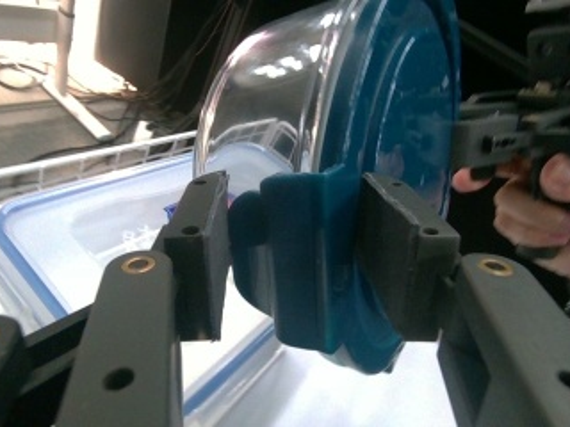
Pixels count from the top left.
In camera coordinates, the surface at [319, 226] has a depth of 10.4 cm.
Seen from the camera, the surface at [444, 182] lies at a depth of 21.1 cm.
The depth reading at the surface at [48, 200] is 16.5 cm.
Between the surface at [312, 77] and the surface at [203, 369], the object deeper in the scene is the surface at [203, 369].
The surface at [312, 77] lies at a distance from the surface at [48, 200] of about 12.6 cm.
